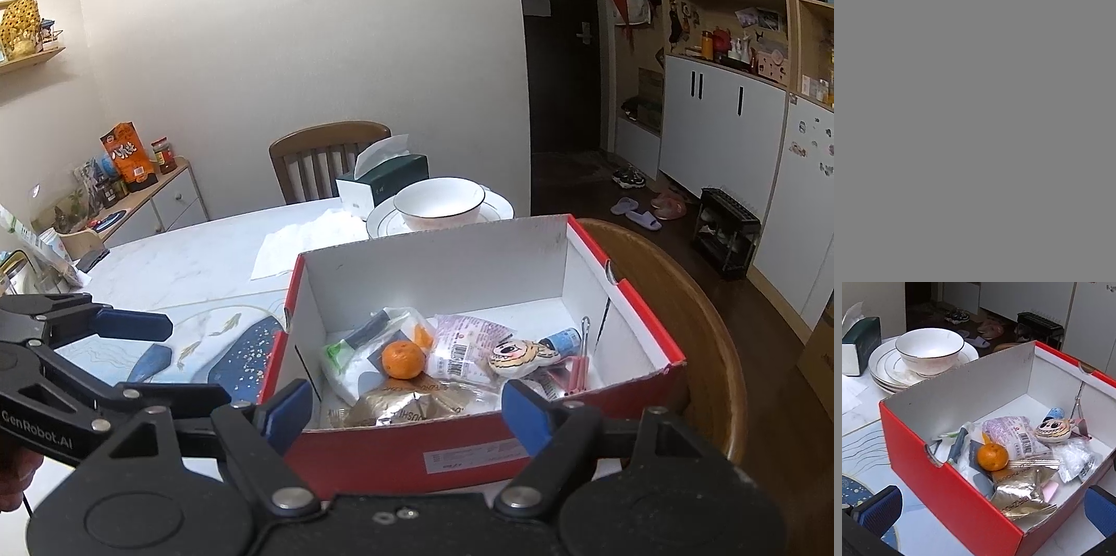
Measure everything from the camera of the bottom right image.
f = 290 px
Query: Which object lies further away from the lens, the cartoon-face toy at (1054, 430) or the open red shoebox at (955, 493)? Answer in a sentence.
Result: Between the cartoon-face toy at (1054, 430) and the open red shoebox at (955, 493), the object deeper in the scene is the cartoon-face toy.
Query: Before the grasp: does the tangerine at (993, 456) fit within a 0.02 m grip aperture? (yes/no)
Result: no
